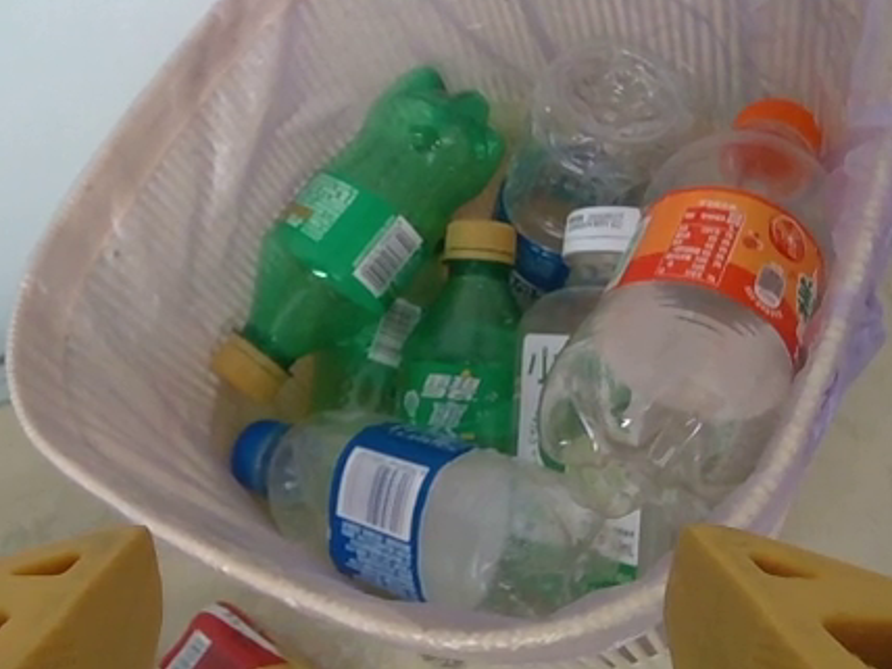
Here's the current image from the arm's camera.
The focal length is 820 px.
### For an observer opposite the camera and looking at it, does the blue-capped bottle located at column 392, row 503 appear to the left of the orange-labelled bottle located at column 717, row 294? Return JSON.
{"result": "no"}

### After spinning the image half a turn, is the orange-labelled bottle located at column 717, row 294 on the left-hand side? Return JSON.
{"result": "yes"}

